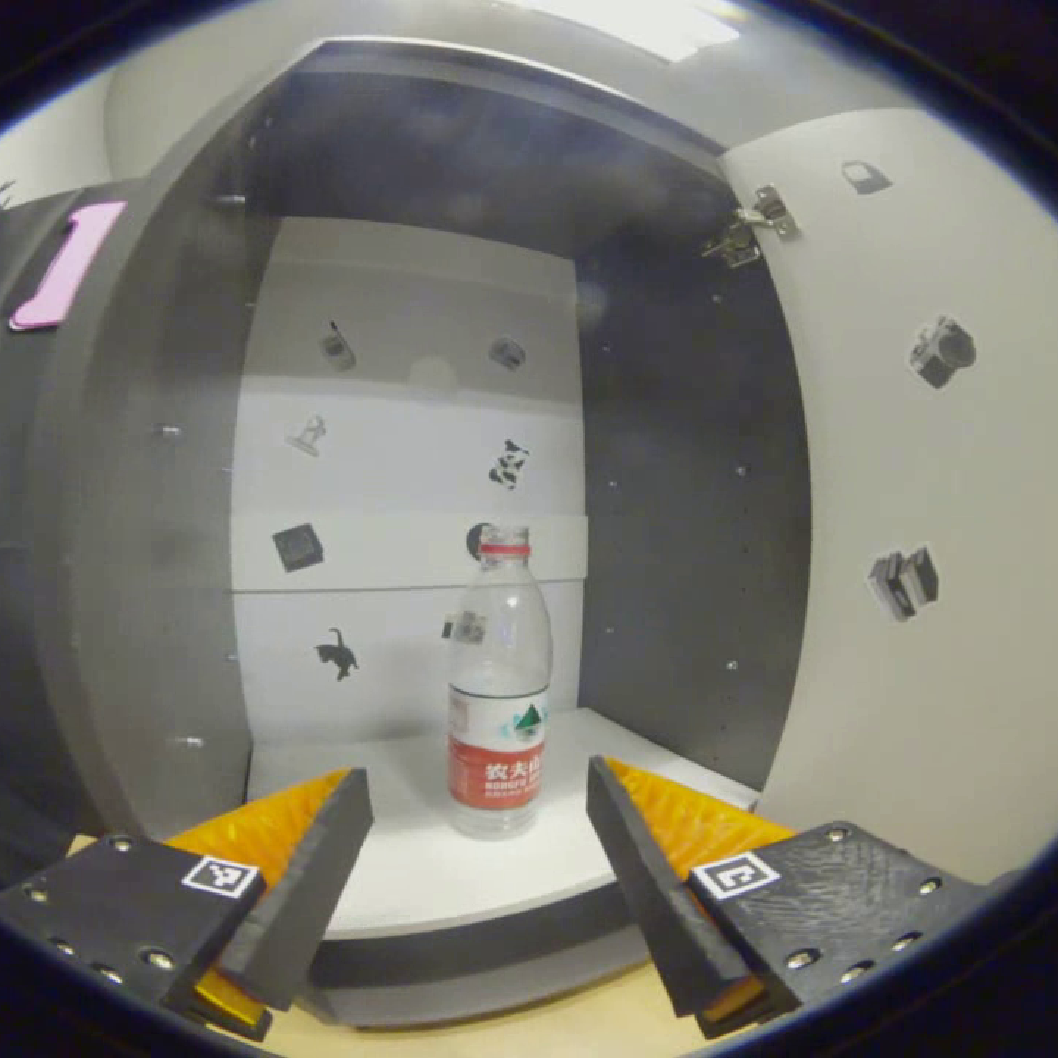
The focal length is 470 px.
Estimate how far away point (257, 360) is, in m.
0.379
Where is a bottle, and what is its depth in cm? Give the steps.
Pixel: (503, 626)
Opposite edges: (451, 680), (549, 682)
Span in pixels = √((549 - 451)² + (682 - 680)²) = 98 px
Physical span ≈ 5.7 cm
Distance = focal length × physical span / span in pixels = 470 × 5.7 / 98 = 27.3 cm
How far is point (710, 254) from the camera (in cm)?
30.1
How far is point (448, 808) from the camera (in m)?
0.299
